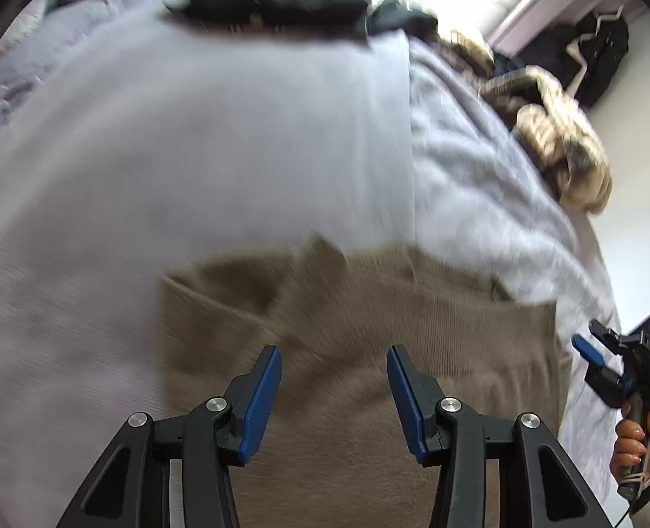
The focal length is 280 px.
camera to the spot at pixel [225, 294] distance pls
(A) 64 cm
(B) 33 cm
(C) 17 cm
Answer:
(C)
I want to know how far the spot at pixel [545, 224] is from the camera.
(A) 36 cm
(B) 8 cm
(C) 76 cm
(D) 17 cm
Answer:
(A)
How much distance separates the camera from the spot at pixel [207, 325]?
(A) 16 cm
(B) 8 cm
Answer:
(A)
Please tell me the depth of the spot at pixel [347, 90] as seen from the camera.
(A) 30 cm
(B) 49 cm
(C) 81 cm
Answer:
(A)
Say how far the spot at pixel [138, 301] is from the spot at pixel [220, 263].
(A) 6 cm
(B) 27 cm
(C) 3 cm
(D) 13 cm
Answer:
(A)
